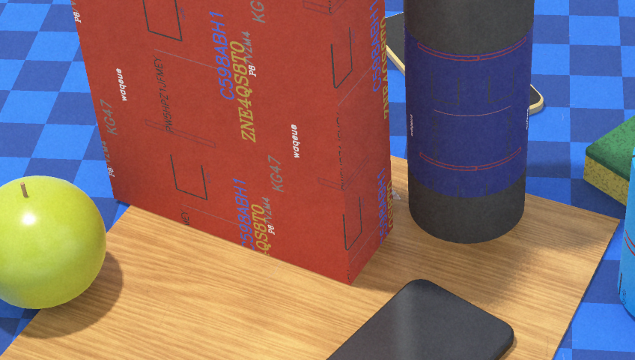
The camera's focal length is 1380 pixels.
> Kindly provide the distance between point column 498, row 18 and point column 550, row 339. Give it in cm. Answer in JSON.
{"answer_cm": 19.4}
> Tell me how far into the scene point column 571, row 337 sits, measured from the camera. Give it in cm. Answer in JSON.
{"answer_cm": 82.0}
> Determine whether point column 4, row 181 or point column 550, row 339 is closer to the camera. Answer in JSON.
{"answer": "point column 550, row 339"}
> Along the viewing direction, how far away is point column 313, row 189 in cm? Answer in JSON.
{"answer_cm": 81.8}
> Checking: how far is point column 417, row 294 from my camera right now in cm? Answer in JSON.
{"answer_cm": 83.9}
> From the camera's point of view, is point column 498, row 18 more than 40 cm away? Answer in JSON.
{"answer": true}
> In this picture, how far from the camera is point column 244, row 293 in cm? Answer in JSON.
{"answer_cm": 86.0}
